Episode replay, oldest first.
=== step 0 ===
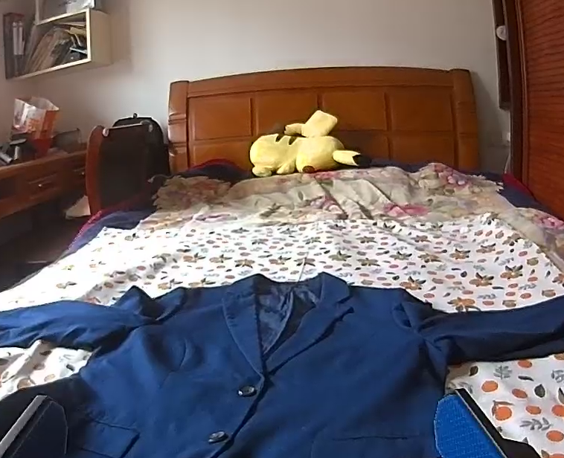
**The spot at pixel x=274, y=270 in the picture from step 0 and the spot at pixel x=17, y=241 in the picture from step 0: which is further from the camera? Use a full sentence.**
Between the spot at pixel x=274, y=270 in the picture from step 0 and the spot at pixel x=17, y=241 in the picture from step 0, the one lying at greater depth is the spot at pixel x=17, y=241 in the picture from step 0.

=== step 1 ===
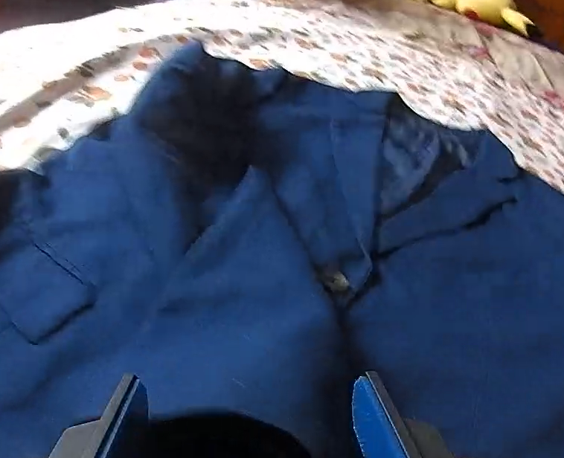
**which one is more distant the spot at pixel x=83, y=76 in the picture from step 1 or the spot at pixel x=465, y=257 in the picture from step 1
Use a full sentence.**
Checking the spot at pixel x=83, y=76 in the picture from step 1 against the spot at pixel x=465, y=257 in the picture from step 1, the farther from the camera turns out to be the spot at pixel x=83, y=76 in the picture from step 1.

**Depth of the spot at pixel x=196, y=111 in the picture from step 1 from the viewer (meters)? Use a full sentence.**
The spot at pixel x=196, y=111 in the picture from step 1 has a depth from the camera of 0.37 m.

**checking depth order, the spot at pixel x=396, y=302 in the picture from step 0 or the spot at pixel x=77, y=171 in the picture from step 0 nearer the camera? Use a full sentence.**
Of the spot at pixel x=396, y=302 in the picture from step 0 and the spot at pixel x=77, y=171 in the picture from step 0, the shallower in depth is the spot at pixel x=396, y=302 in the picture from step 0.

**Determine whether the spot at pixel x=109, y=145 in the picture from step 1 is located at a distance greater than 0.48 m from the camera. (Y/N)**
N

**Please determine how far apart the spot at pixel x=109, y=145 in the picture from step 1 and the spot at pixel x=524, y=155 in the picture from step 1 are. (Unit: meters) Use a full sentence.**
The distance of the spot at pixel x=109, y=145 in the picture from step 1 from the spot at pixel x=524, y=155 in the picture from step 1 is about 0.55 m.

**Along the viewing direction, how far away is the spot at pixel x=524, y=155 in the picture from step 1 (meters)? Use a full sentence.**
Seen from the camera, the spot at pixel x=524, y=155 in the picture from step 1 lies at a depth of 0.59 m.

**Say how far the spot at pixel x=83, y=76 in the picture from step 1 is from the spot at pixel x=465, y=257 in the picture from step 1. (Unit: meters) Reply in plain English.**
Straight-line distance, the spot at pixel x=83, y=76 in the picture from step 1 to the spot at pixel x=465, y=257 in the picture from step 1: 0.44 m.

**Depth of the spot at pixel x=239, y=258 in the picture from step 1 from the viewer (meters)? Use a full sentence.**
The spot at pixel x=239, y=258 in the picture from step 1 lies at roughly 0.24 m from the camera.

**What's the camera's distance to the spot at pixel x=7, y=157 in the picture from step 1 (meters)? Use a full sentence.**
As far as I can tell, the spot at pixel x=7, y=157 in the picture from step 1 is 0.34 m from the camera.

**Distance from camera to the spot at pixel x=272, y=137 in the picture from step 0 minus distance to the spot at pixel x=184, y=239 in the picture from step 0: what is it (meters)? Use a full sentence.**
Subtracting the depth of the spot at pixel x=184, y=239 in the picture from step 0 from that of the spot at pixel x=272, y=137 in the picture from step 0 gives 0.72 m.

